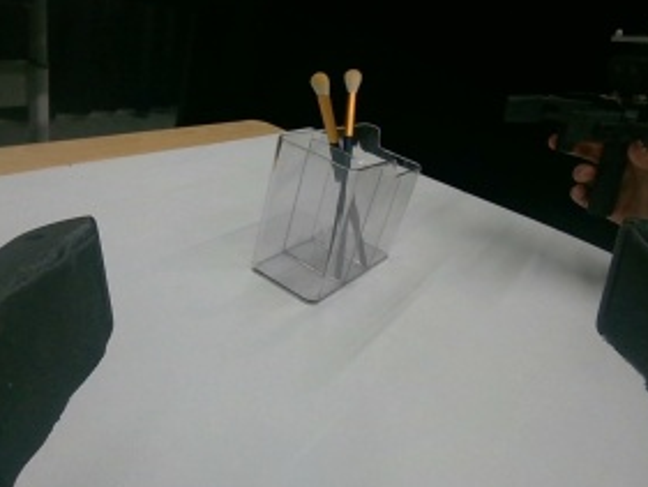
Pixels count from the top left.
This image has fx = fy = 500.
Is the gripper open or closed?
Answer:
The gripper is open.
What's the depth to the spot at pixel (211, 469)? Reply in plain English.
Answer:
It's roughly 216 mm from the lens.
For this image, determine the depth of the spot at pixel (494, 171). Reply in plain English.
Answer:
1147 mm, roughly.
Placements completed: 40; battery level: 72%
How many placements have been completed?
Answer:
40 placements
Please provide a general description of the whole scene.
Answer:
A clear plastic container holding two brushes with pale tips stands on a white surface with a wooden edge visible behind it. Two dark gripper fingers appear at the left and right edges of the image. In the dark background on the right, a hand is holding a black device.
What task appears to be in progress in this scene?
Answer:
Handling brushes and a container
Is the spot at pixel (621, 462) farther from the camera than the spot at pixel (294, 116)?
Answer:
nope
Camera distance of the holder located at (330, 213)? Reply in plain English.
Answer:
Approximately 322 mm.
